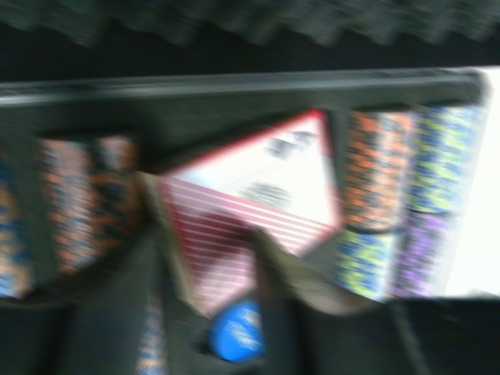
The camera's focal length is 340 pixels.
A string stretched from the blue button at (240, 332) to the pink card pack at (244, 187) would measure 11.8 centimetres.
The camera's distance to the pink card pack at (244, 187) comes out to 14.6 centimetres.
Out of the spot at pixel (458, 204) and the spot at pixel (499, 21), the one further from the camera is the spot at pixel (458, 204).
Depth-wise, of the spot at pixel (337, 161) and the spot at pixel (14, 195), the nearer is the spot at pixel (14, 195).
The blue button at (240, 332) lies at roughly 21.7 centimetres from the camera.
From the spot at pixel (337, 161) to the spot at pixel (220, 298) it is 9.8 centimetres.
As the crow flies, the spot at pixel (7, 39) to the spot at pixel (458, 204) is 25.7 centimetres.
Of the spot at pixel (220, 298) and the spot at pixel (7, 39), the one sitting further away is the spot at pixel (220, 298).
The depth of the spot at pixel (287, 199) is 16.0 centimetres.
